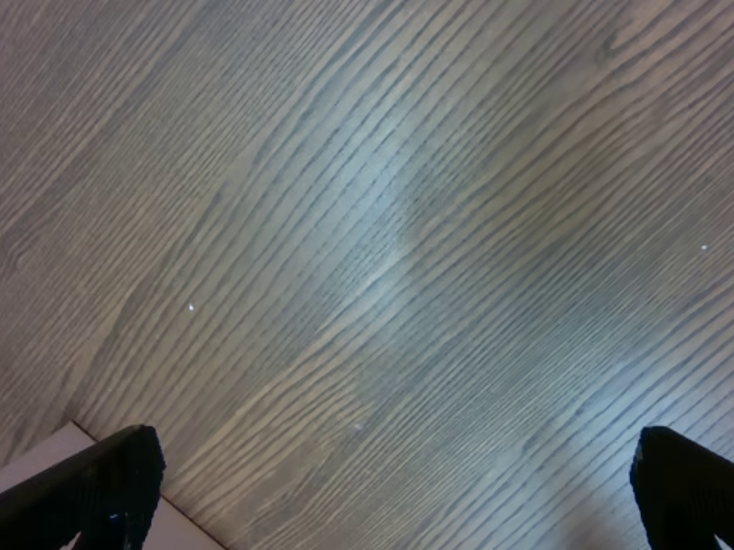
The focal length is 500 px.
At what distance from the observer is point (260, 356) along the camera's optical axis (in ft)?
1.237

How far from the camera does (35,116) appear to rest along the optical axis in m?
0.365

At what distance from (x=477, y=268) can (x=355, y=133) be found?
0.404 ft

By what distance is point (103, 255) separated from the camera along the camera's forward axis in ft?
1.245

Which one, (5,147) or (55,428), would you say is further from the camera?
(55,428)

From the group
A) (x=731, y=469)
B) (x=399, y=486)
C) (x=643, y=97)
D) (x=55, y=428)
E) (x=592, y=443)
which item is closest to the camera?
(x=731, y=469)

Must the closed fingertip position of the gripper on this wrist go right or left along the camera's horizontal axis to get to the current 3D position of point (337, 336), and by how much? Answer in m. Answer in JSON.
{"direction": "left", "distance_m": 0.026}

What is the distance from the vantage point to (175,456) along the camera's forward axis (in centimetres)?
40.6

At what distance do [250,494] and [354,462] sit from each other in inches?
3.63

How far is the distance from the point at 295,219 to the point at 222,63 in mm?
115

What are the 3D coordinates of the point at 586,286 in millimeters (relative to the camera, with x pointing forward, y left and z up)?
(330, -149, -8)

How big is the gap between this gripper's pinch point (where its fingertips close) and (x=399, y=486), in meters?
0.315

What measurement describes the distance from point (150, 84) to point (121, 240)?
0.114m

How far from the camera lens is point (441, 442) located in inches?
14.53

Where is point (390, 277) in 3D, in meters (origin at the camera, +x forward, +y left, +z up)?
(0.350, -0.017, -0.002)

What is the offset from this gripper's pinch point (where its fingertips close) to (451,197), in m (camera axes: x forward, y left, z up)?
(0.237, -0.053, 0.086)

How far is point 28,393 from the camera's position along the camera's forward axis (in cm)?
41.5

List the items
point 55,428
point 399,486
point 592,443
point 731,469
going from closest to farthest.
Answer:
1. point 731,469
2. point 592,443
3. point 399,486
4. point 55,428

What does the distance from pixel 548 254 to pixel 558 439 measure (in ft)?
0.451

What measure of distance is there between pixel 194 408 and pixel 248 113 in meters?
0.228

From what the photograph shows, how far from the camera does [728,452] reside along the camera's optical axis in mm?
338

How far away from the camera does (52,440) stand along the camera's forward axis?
388mm

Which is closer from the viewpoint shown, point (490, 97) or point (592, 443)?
point (490, 97)

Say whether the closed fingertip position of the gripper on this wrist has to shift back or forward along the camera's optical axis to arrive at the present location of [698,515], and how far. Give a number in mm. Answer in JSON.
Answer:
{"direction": "back", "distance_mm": 22}

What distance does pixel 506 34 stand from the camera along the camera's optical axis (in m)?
0.306

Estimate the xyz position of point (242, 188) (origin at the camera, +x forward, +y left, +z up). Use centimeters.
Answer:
(35.3, 8.7, 6.1)

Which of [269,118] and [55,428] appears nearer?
[269,118]
